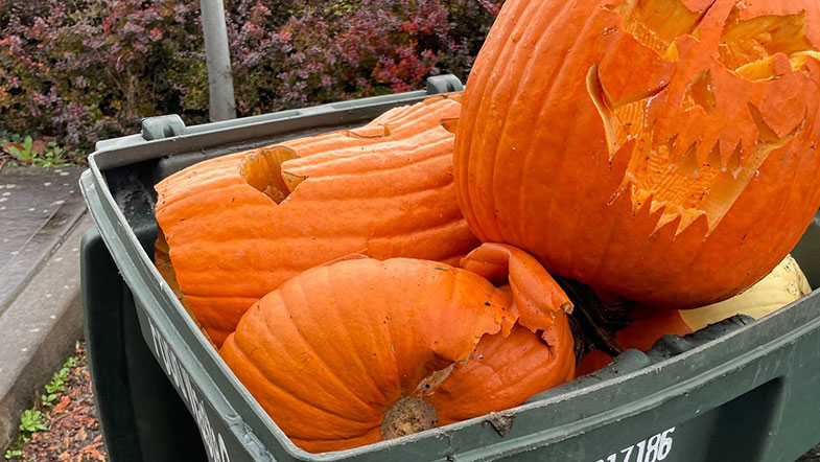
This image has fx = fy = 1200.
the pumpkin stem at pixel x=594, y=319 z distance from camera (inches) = 46.7
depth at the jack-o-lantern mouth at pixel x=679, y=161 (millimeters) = 1041
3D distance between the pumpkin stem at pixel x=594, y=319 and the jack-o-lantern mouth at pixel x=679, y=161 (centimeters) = 21.4
